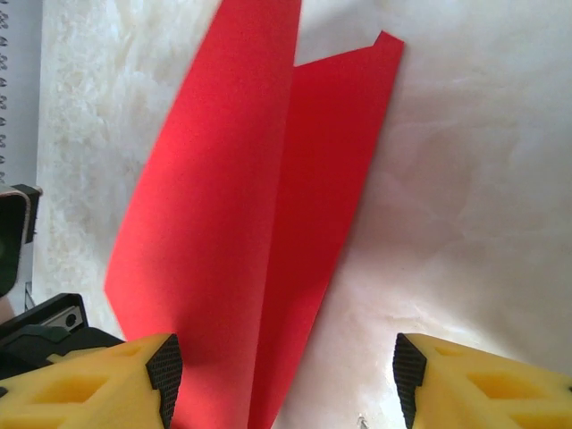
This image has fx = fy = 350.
does the spot at pixel (326,271) exceed 24cm in distance from the camera No.
does the spot at pixel (536,250) exceed 20cm in distance from the camera No.
does the spot at pixel (129,160) exceed 40cm in distance from the camera No.
does the spot at pixel (44,380) exceed 10cm in distance from the camera No.
does the spot at pixel (390,307) exceed 7cm in distance from the camera Yes.
